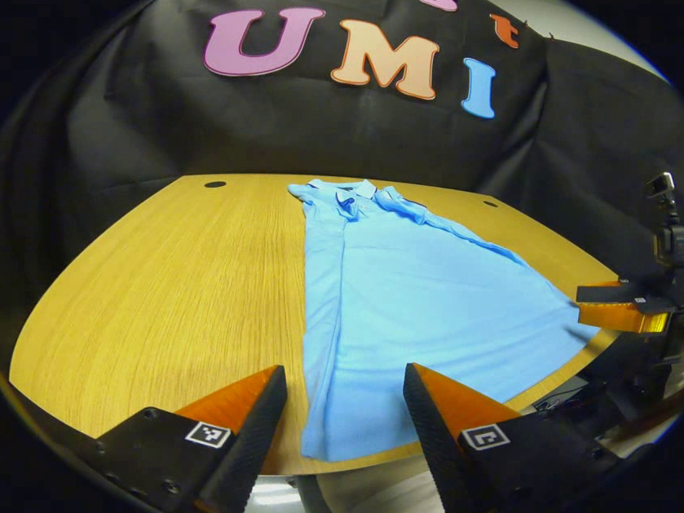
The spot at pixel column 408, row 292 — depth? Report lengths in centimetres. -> 26.8cm
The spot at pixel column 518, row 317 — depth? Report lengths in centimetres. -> 23.9cm
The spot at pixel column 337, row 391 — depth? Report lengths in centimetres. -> 15.8cm
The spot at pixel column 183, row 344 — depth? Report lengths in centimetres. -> 17.1cm
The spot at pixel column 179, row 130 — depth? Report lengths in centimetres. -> 53.5cm
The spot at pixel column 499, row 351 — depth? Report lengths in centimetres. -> 19.5cm
